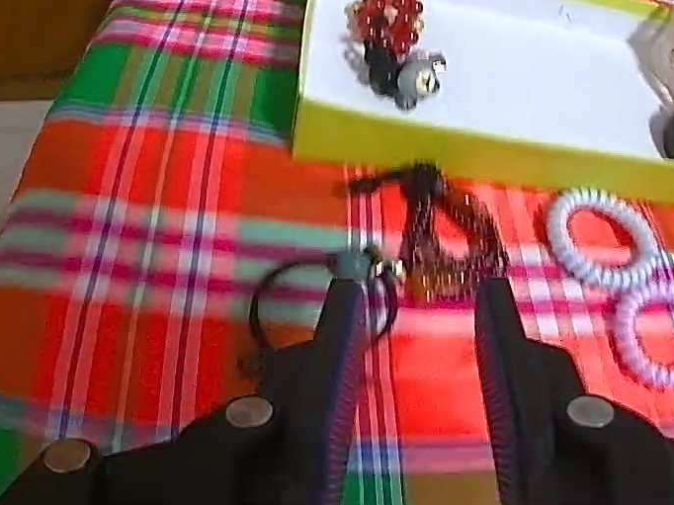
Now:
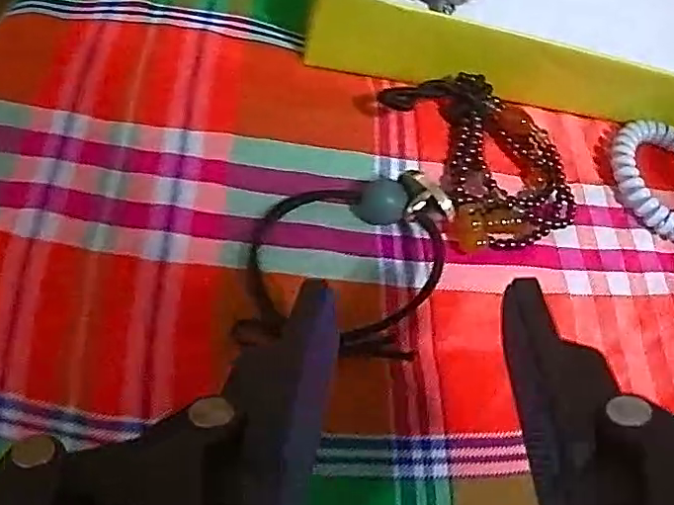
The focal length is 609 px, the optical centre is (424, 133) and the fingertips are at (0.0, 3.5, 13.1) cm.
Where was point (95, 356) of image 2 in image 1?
[138, 382]
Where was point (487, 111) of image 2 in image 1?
[437, 193]
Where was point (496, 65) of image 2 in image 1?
[449, 152]
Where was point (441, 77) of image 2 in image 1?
[400, 165]
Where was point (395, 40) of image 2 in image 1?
[364, 135]
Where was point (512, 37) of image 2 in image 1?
[461, 130]
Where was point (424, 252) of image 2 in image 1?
[383, 304]
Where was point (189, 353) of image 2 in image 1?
[208, 381]
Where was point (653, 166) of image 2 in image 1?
[584, 227]
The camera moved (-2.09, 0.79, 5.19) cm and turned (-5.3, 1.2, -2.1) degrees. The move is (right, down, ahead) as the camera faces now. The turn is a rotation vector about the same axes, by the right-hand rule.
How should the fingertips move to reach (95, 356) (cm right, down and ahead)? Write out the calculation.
Same point in image 1: (138, 382)
Lens distortion: too large to triangulate
Estimated depth ≈ 12.2 cm
Right of the camera ≈ -7.8 cm
Down from the camera ≈ 5.3 cm
From the fingertips = (right, down, depth) - fingertips = (-7.8, 5.3, 12.2) - (0.0, 3.5, 13.1) = (-7.8, 1.8, -0.9) cm
Between the fingers? no
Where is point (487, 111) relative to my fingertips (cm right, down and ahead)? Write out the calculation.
Same point in image 1: (437, 193)
Lens distortion: small
With the camera's turn undone = (437, 193) rotated by (5.3, -1.2, 2.1) degrees = (423, 137)
Parallax in x = 423 - 487 = -64 px
Pixels from centre = 423 - 424 = -1 px
Depth = (focal length × move right - pixels from centre × move ahead) / parallax = (609 × (-2.09) - (-1) × 5.19) / (-64) = (-1272.81 - (-5.19)) / (-64) = -1267.62 / (-64) = 19.8 cm
Right of the camera = (x - centre x) × depth / focal length = (487 - 424) × 19.8 / 609 = 2.0 cm
Down from the camera = (y - centre y) × depth / focal length = (111 - 133) × 19.8 / 609 = -0.7 cm
From the fingertips = (right, down, depth) - fingertips = (2.0, -0.7, 19.8) - (0.0, 3.5, 13.1) = (2.0, -4.2, 6.7) cm
Between the fingers? no
